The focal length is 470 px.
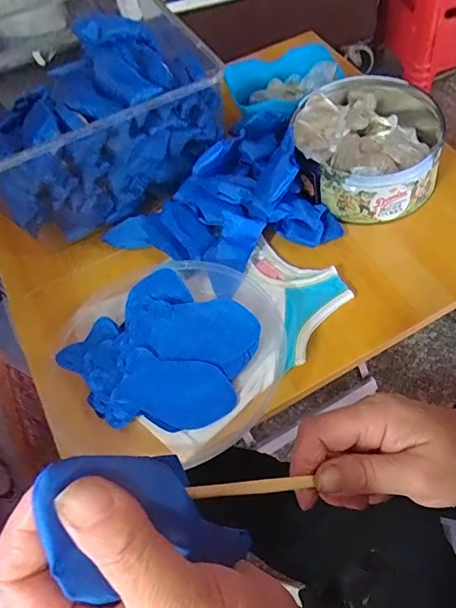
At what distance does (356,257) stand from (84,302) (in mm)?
325

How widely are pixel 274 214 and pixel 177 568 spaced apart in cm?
45.6

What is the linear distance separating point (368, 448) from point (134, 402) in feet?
0.966

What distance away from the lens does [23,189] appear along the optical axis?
60.3cm

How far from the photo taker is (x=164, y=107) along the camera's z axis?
57.5 centimetres

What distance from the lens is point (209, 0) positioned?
1236 mm

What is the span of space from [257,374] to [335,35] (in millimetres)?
1323

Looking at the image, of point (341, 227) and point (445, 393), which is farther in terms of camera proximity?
point (445, 393)

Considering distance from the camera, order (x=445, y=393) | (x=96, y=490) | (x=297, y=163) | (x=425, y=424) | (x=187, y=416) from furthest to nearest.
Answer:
1. (x=445, y=393)
2. (x=297, y=163)
3. (x=187, y=416)
4. (x=425, y=424)
5. (x=96, y=490)

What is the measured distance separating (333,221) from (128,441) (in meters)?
0.339

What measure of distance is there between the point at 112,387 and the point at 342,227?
0.317 metres

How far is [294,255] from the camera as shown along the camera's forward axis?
1.875ft

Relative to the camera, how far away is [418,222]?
1.859 feet

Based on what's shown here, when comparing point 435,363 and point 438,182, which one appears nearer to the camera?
point 438,182

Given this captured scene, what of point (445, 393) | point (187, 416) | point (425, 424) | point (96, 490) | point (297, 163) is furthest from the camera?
point (445, 393)

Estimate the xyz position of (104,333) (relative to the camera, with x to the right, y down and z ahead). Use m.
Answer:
(-0.120, 0.039, 0.534)

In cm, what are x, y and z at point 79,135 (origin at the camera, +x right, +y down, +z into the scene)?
(-14.2, -16.7, 57.4)

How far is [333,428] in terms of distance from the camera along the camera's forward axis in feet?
0.802

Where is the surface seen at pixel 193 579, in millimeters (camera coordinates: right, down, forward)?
(-11, 97, 156)

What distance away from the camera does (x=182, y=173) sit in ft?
2.097

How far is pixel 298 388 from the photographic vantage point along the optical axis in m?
0.469

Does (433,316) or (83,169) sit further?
(83,169)

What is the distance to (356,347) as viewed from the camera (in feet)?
1.602
